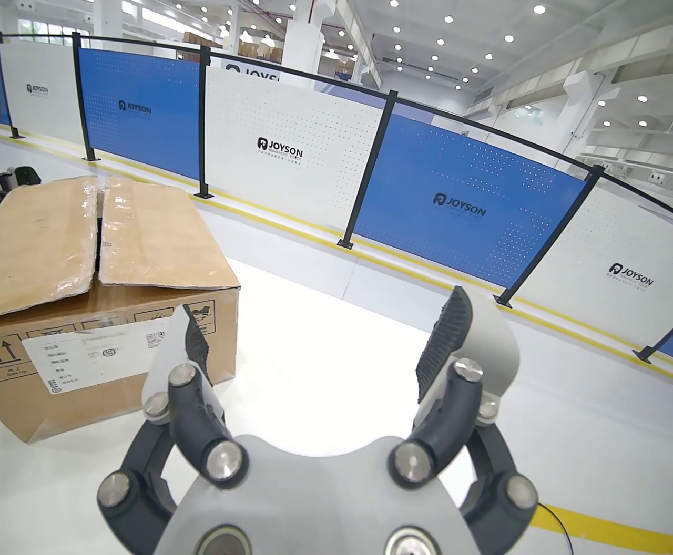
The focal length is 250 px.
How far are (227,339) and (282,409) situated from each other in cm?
11.9

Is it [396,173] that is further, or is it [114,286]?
[396,173]

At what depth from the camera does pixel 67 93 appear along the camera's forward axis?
214.9 centimetres

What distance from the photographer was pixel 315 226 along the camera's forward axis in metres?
2.41

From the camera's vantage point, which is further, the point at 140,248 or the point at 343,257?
the point at 343,257

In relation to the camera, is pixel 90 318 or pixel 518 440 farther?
pixel 518 440

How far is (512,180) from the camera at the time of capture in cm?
175.5

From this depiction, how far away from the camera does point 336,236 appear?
7.783ft

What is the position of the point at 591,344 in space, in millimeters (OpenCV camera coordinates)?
(2009, 531, 1867)

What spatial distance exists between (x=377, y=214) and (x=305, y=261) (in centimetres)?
77.6

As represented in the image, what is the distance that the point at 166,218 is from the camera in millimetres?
348

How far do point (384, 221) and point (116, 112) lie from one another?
8.859 ft

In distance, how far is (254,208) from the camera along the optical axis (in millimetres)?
2375

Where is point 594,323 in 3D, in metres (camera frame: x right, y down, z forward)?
(2.204, 0.398, 2.023)

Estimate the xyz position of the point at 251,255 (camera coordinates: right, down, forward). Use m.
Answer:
(-0.572, -0.133, 1.770)

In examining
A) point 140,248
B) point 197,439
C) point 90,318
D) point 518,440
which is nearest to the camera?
point 197,439

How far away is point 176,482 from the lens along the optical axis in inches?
9.75

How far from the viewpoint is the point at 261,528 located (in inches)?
1.81

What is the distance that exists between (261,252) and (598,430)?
2.23 metres

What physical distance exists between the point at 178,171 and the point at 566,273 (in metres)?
3.54

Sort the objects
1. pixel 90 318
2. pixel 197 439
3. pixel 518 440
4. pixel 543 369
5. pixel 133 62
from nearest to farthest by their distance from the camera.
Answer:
1. pixel 197 439
2. pixel 90 318
3. pixel 518 440
4. pixel 543 369
5. pixel 133 62

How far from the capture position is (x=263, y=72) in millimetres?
1882

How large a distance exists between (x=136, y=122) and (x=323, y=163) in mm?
1824
